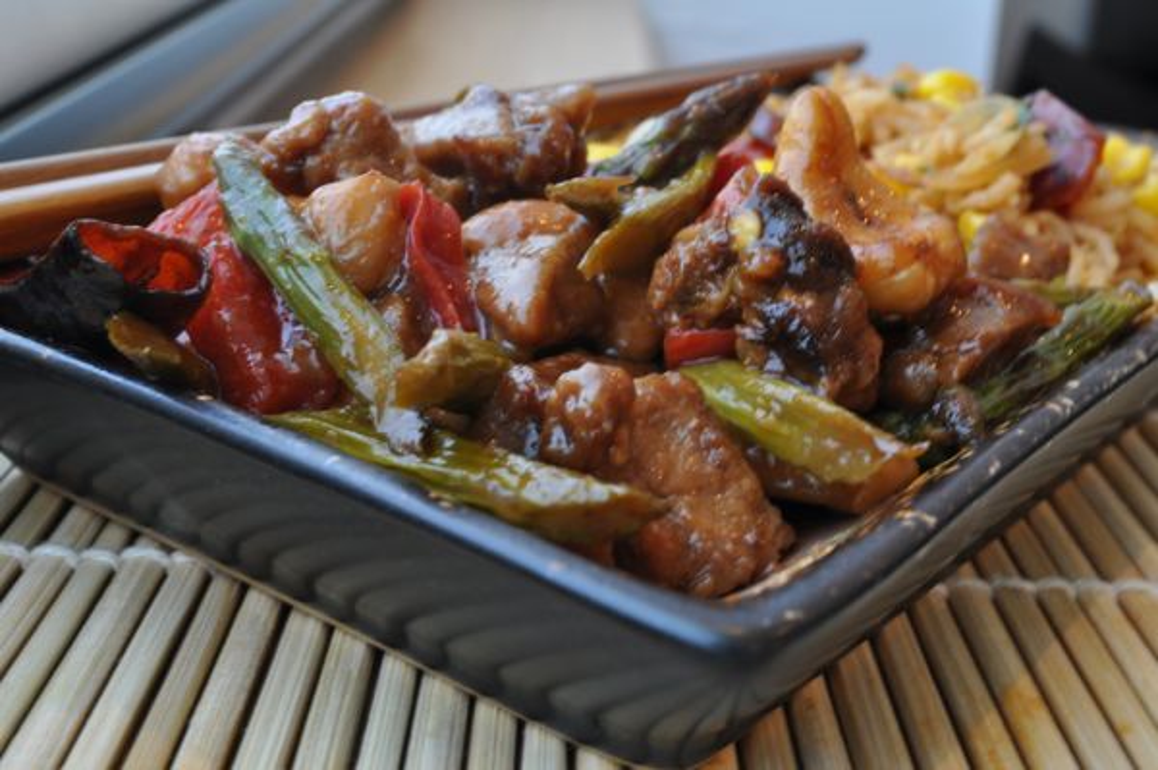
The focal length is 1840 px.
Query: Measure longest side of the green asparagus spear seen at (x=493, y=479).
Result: 1.7 inches
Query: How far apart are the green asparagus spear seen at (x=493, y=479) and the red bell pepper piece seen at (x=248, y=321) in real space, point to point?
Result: 1.8 inches
